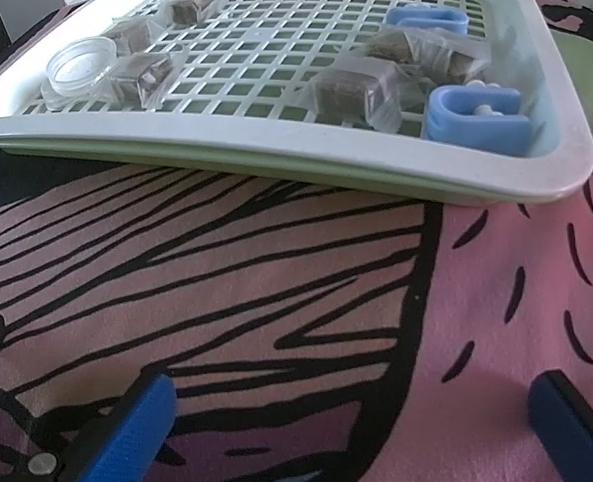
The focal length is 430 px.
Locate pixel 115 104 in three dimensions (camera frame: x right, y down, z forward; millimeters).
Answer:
(-94, -69, 196)

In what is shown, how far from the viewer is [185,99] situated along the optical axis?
18.9cm

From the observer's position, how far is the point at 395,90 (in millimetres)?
152

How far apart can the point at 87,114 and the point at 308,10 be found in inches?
6.44

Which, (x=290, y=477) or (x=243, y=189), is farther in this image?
(x=243, y=189)

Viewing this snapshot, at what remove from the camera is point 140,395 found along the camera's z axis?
0.305 feet

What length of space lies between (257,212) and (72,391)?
0.09 metres

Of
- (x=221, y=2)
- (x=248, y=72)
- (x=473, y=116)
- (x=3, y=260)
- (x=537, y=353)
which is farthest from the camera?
(x=221, y=2)

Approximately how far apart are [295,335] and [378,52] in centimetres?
12.3

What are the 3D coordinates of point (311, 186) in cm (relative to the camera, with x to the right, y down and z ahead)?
(0.6, -2.1, 16.0)

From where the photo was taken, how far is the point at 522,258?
129mm

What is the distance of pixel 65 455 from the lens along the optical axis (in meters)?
0.07

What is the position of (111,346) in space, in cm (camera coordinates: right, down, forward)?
(-6.2, 3.4, 12.8)

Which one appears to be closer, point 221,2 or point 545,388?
point 545,388

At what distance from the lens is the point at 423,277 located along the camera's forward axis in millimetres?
130

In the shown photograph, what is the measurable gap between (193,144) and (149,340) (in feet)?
0.21

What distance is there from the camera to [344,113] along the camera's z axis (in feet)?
0.51

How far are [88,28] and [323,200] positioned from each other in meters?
0.24

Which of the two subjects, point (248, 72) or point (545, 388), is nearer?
point (545, 388)

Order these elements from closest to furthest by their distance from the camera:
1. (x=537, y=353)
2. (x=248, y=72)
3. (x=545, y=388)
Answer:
1. (x=545, y=388)
2. (x=537, y=353)
3. (x=248, y=72)

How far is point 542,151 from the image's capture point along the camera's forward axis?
12.5 cm

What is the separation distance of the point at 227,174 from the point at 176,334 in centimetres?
7.0

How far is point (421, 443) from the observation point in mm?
99
